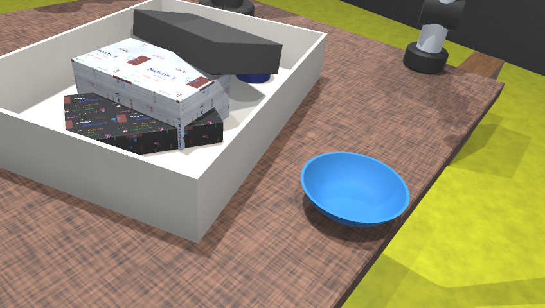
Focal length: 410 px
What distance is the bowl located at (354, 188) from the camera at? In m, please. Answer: About 0.450 metres from the camera.
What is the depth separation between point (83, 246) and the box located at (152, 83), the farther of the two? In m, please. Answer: The box located at (152, 83) sits 0.109 metres further back.
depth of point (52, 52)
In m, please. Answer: Estimated at 0.526 metres.
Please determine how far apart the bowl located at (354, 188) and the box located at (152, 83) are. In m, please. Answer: Roughly 0.254 metres.
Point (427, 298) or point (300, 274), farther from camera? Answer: The farther one is point (427, 298).
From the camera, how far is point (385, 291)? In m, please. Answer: Looks like 1.300 metres.
